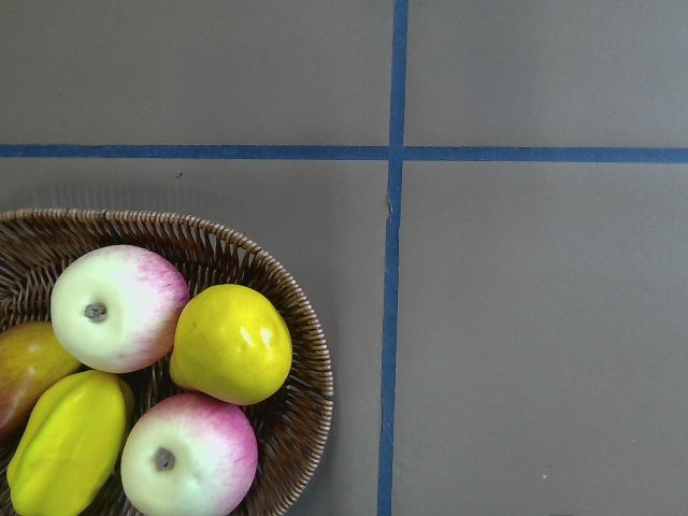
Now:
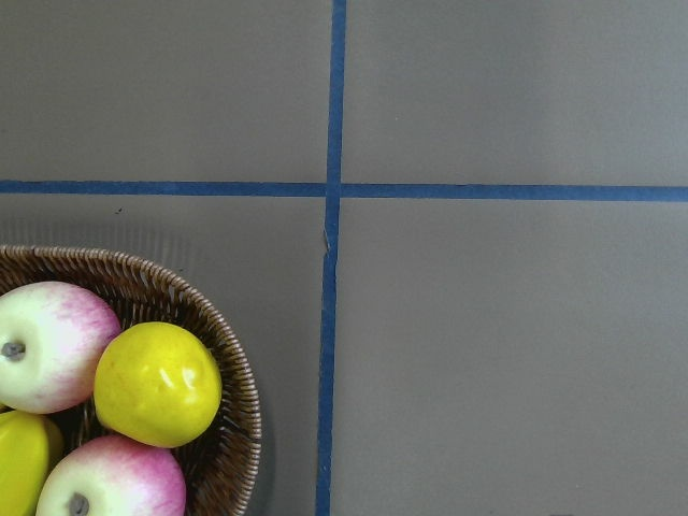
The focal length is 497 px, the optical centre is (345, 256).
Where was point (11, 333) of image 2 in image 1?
[92, 295]
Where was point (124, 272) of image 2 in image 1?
[193, 236]
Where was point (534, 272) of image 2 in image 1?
[598, 235]
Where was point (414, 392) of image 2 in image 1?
[476, 353]
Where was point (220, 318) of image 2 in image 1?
[292, 280]
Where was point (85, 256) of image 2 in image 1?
[156, 220]
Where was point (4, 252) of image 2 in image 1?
[75, 215]
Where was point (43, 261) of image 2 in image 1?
[112, 225]
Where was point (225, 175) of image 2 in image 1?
[286, 139]
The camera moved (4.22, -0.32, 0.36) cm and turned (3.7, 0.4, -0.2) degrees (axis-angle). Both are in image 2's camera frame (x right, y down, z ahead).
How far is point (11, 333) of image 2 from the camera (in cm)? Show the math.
Same point in image 1: (92, 295)
Lens distortion: small
Without the rotation = (92, 295) rotated by (-3.7, -0.4, 0.2) degrees = (86, 327)
Shift in x = 86 − 11 = 75 px
Pixels from centre = 86 − 345 = -259 px
Depth = (focal length × move right − pixels from centre × move ahead) / shift = (497 × 4.22 − (-259) × 0.36) / 75 = (2097.34 − (-93.24)) / 75 = 2190.58 / 75 = 29.2 cm
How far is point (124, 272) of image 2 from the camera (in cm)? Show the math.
Same point in image 1: (193, 236)
Lens distortion: small
Without the rotation = (193, 236) rotated by (-3.7, -0.4, 0.2) degrees = (189, 268)
Shift in x = 189 − 124 = 65 px
Pixels from centre = 189 − 345 = -156 px
Depth = (focal length × move right − pixels from centre × move ahead) / shift = (497 × 4.22 − (-156) × 0.36) / 65 = (2097.34 − (-56.16)) / 65 = 2153.5 / 65 = 33.1 cm
